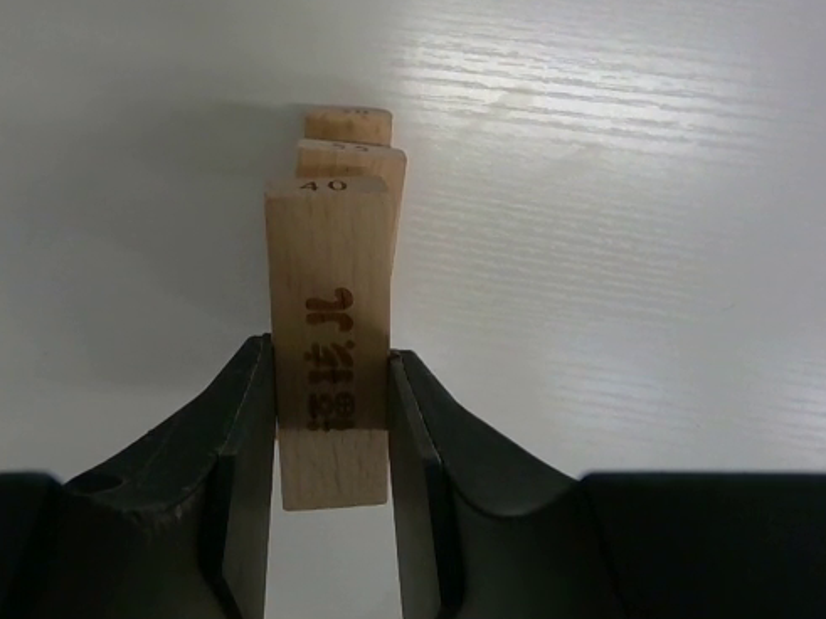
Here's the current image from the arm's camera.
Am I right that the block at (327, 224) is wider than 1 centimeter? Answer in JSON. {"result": true}
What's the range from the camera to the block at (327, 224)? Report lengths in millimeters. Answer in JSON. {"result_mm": 127}
